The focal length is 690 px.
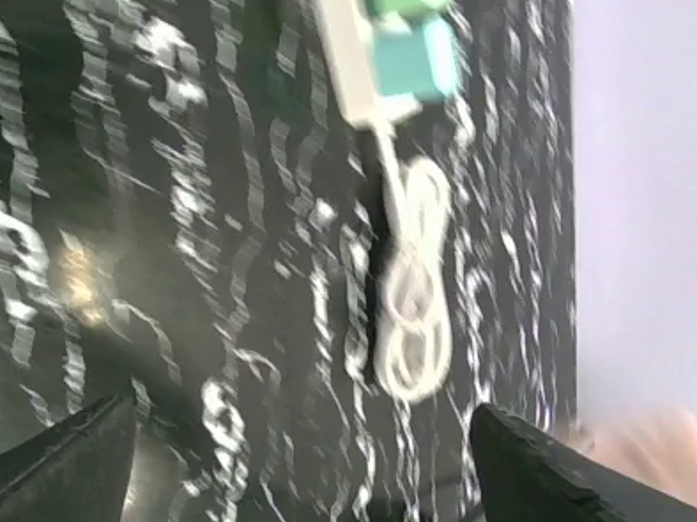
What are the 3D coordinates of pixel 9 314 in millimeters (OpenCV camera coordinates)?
(-146, 23, 288)

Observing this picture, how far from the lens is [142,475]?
1.118ft

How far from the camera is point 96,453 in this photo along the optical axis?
117 millimetres

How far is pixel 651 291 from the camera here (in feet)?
2.707

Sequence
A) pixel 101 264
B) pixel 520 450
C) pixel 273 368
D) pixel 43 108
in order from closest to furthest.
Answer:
pixel 520 450 → pixel 43 108 → pixel 101 264 → pixel 273 368

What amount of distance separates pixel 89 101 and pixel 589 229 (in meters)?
0.674

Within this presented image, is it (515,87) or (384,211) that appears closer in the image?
(384,211)

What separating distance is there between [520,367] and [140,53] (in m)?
0.509

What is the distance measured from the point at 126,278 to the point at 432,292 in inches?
9.04

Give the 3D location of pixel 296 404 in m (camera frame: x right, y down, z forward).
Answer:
(-0.034, 0.092, 0.436)

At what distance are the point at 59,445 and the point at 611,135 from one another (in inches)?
32.41

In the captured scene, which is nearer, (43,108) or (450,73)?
(43,108)

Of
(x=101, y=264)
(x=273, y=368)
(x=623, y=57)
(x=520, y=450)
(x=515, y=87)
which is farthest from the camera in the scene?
(x=623, y=57)

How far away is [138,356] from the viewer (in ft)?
1.116

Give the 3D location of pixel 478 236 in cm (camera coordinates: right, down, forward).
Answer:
(11.6, -2.1, 63.4)

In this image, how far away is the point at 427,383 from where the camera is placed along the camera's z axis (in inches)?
19.25

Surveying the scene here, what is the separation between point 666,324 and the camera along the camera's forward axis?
82.0cm

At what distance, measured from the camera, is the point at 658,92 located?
2.614ft

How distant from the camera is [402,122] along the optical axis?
1.746 ft

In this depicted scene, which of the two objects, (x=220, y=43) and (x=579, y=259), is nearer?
(x=220, y=43)

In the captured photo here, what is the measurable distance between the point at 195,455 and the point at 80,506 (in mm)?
273

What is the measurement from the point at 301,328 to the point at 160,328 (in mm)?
112

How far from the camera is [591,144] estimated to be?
0.842 metres
